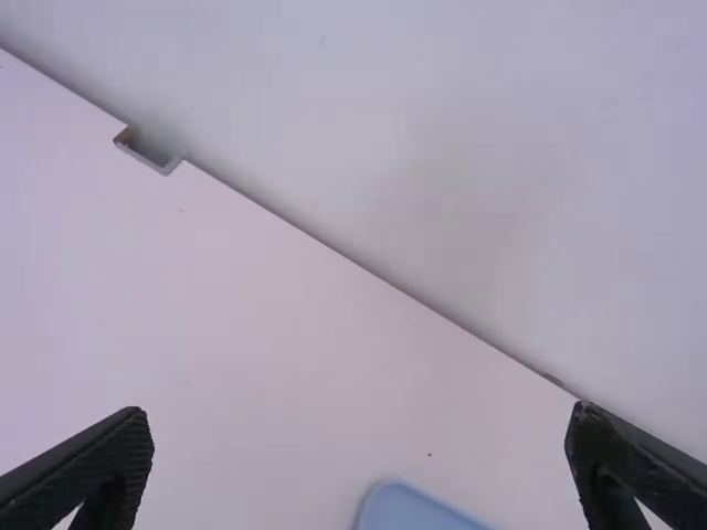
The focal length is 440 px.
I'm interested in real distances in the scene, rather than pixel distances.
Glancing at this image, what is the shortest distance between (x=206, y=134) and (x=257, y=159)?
0.062 metres

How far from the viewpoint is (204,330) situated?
1.310ft

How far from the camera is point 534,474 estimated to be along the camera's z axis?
48.7 centimetres

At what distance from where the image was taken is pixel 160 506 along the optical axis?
0.326 meters

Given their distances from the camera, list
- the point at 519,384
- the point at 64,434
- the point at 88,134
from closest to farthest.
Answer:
the point at 64,434 < the point at 88,134 < the point at 519,384

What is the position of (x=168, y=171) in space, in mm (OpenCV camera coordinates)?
(-198, -104, 457)

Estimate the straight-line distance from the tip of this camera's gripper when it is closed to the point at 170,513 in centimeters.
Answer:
31.0

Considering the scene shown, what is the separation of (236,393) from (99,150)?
0.281 meters

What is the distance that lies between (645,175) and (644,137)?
34 millimetres

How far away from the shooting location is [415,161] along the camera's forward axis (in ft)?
1.315

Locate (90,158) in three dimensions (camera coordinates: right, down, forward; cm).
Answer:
(-26.2, -11.1, 42.5)

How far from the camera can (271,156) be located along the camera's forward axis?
1.492ft

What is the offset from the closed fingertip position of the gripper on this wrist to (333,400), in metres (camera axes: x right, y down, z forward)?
(-0.022, 0.092, 0.328)

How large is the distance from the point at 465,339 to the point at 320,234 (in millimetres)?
219

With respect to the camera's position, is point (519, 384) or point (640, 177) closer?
point (640, 177)

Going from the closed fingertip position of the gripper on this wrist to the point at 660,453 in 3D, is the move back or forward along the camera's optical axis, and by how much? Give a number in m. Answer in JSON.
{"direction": "back", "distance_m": 0.026}

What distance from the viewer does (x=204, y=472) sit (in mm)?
348

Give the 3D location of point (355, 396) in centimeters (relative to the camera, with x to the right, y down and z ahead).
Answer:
(0.0, 12.7, 43.5)

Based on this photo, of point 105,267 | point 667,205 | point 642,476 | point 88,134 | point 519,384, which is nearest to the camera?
point 642,476

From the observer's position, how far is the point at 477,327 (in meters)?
0.553

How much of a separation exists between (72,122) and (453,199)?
1.280ft

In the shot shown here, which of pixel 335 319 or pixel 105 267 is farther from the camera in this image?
pixel 335 319

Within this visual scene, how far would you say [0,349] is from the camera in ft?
1.068

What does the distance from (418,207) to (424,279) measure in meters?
0.112

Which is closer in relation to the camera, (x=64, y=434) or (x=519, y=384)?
(x=64, y=434)

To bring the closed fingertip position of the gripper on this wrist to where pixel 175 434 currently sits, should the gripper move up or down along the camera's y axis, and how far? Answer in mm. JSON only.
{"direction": "down", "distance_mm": 99}

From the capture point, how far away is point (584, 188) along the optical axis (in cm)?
36.3
